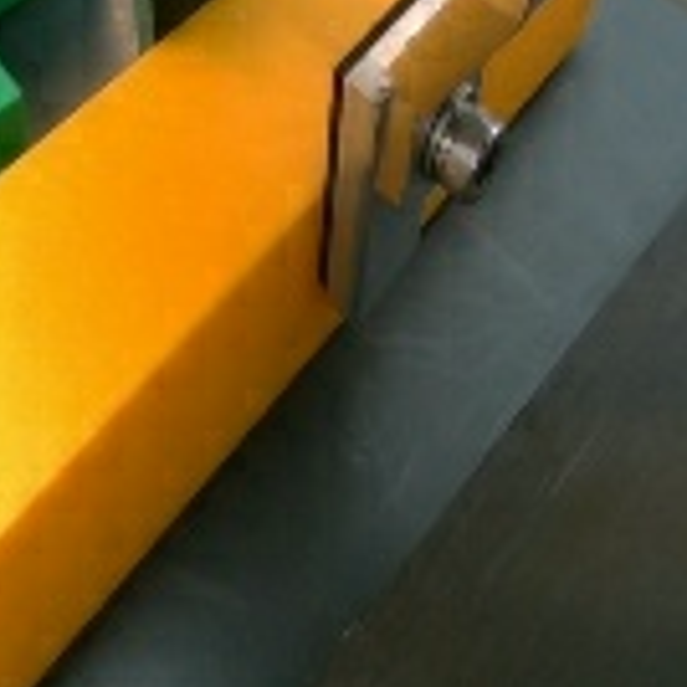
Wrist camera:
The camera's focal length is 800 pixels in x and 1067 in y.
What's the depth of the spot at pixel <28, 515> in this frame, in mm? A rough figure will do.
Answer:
95
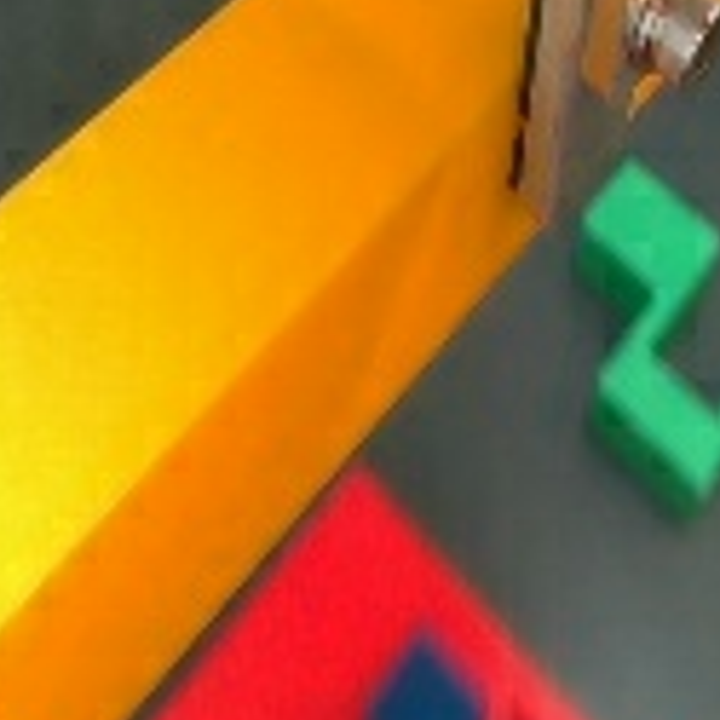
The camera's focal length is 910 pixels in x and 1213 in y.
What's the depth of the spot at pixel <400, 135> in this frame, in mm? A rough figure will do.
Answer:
128
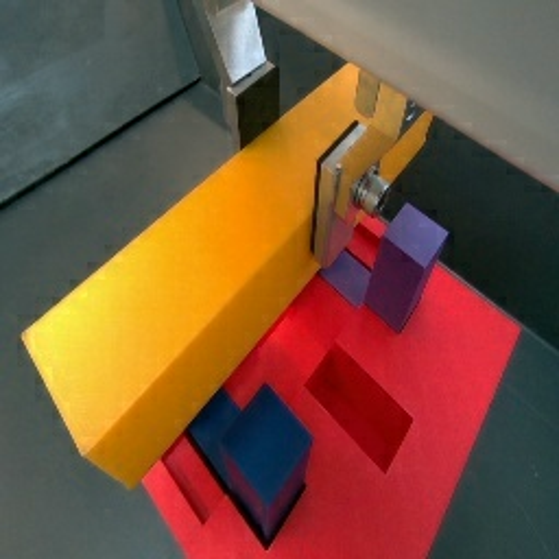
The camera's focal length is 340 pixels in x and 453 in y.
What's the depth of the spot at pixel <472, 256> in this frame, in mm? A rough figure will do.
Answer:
312
